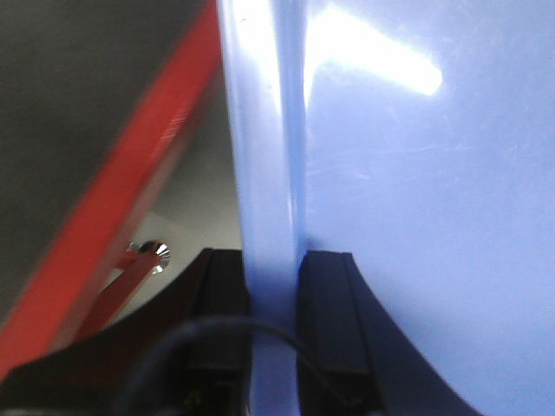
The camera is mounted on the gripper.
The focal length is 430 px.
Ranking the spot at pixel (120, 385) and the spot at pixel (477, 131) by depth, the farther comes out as the spot at pixel (477, 131).
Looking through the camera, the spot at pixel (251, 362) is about 9.8 centimeters away.
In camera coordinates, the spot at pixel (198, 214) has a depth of 122.3 centimeters.
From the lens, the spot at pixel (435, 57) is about 12.2 centimeters away.
